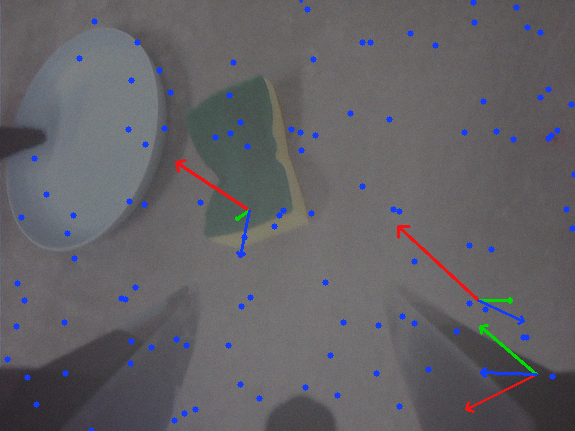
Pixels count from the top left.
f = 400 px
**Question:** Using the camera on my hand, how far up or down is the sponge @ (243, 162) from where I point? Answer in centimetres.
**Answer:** 1.0 centimetres up.

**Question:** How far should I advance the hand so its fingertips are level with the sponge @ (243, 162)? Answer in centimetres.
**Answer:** 13.9 centimetres.

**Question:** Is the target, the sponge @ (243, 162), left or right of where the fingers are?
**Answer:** Left.

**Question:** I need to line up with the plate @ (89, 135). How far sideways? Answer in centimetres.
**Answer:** 19.2 centimetres to the left.

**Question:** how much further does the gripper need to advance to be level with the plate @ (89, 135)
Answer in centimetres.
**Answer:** 26.9 centimetres.

